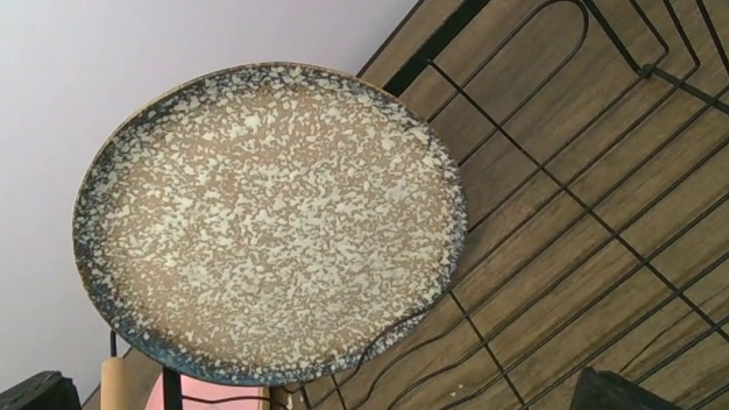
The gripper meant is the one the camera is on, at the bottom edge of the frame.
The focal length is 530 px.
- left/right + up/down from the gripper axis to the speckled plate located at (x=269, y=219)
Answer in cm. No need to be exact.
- left: 4cm; down: 9cm
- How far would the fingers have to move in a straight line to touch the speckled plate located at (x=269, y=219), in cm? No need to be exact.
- 29cm
